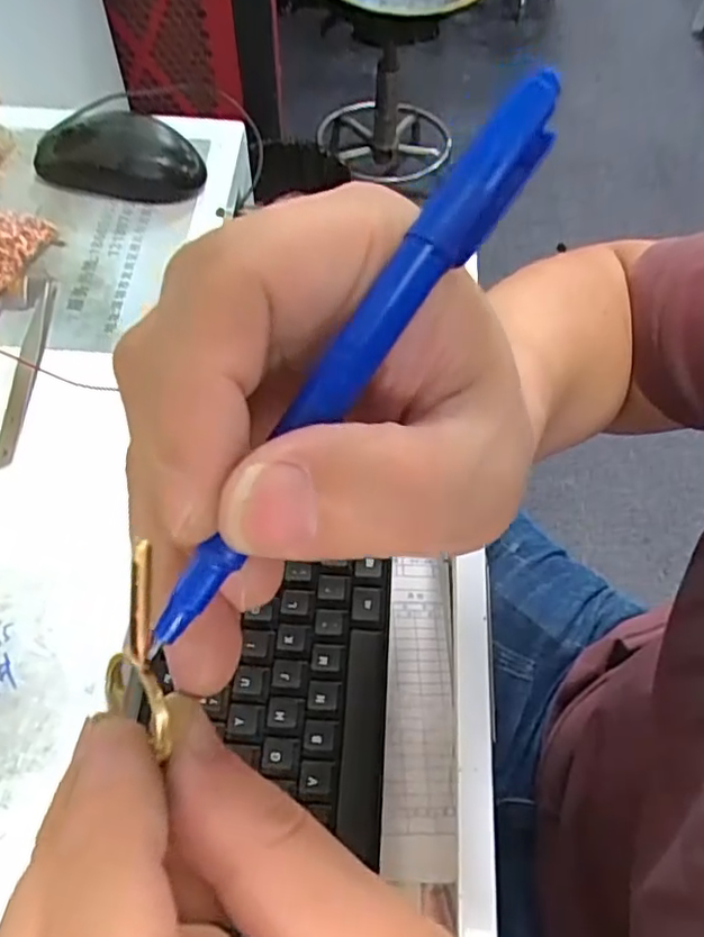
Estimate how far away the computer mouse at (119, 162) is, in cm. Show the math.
Edges: (39, 140), (206, 173)
Real size across the view ≈ 11.0 cm
Apparent size = √((206 − 39)² + (173 − 140)²) = 170 px
Focal length ≈ 690 px
Distance from the camera = focal length × real size / apparent size = 690 × 11.0 / 170 = 44.6 cm
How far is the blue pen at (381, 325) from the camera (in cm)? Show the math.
Edges: (560, 78), (156, 623)
Real size across the view ≈ 12.9 cm
Apparent size = √((560 − 156)² + (623 − 78)²) = 678 px
Distance from the camera = focal length × real size / apparent size = 690 × 12.9 / 678 = 13.1 cm
